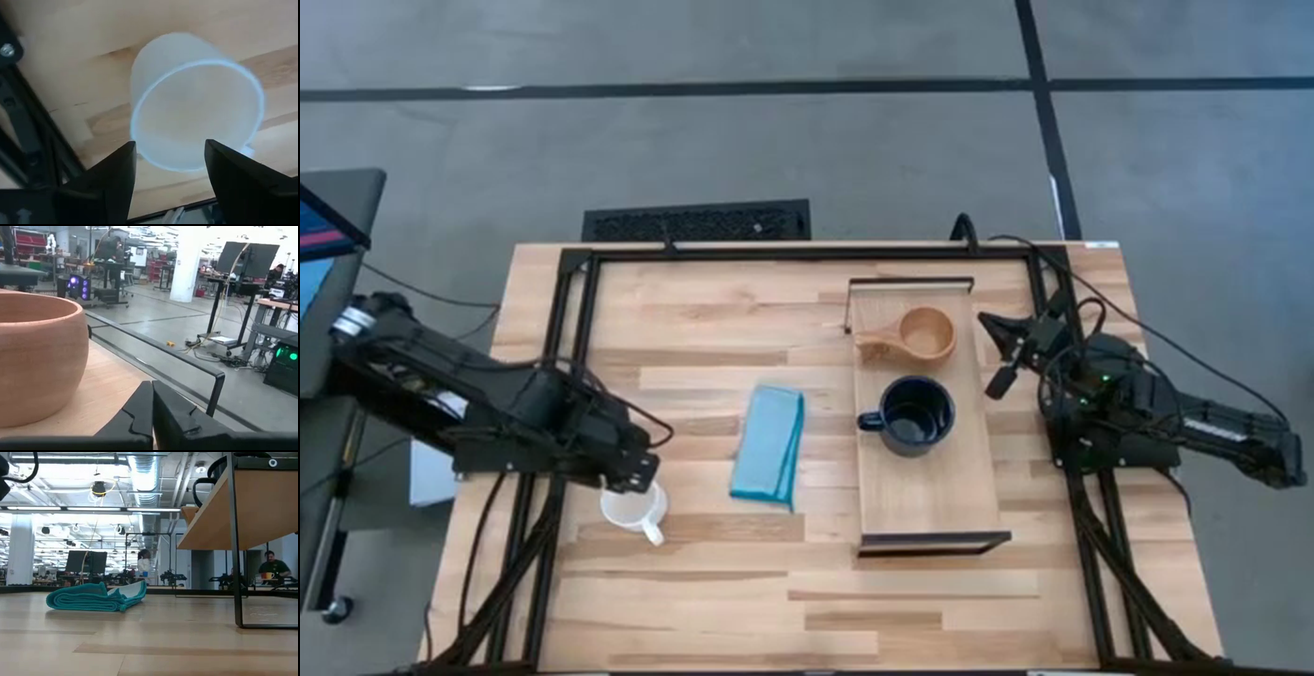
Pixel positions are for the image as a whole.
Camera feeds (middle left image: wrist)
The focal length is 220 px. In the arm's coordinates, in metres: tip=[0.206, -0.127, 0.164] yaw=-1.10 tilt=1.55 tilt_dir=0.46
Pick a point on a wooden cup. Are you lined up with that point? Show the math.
Wooden cup: pixel (1, 353)
Going straight down, the gripper lands at: (135, 449)
Error right in the picture ≈ -0.071 m
Error up in the picture ≈ -0.002 m
Picture right, in the arm's axes = (cos(yaw), sin(yaw)) = (cos(-1.10), sin(-1.10)) = (0.454, -0.891)
Picture up, in the arm's axes = (-sin(yaw), cos(yaw)) = (0.891, 0.454)
Move = error right × picture right + error up × picture up = -0.071 × (0.454, -0.891) + (-0.002) × (0.891, 0.454) = (-0.034, 0.062) m
New position = tip + move = (0.206, -0.127) + (-0.034, 0.062) = (0.172, -0.065) m
Distance to move = √((-0.034)² + 0.062²) = 0.071 m
Lined up (within 0.02 m)? 0.071 ≥ 0.02, so no
